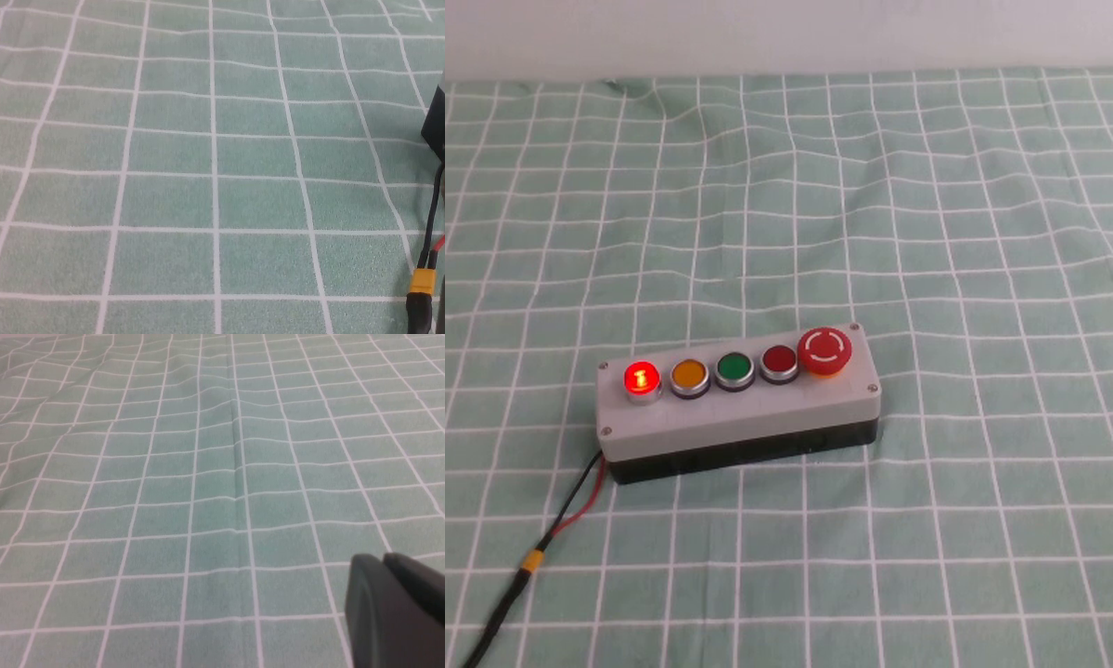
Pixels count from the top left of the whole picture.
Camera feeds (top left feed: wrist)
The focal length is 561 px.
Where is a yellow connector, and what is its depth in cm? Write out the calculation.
Location: (423, 284)
Endpoints: (411, 280), (435, 282)
Size in the image = √((435 - 411)² + (282 - 280)²) = 24 px
Physical size ≈ 1.1 cm
Depth = focal length × physical size / size in the image = 561 × 1.1 / 24 = 25.7 cm
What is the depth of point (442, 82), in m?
0.330
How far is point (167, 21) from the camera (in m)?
0.424
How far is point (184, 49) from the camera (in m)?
0.397
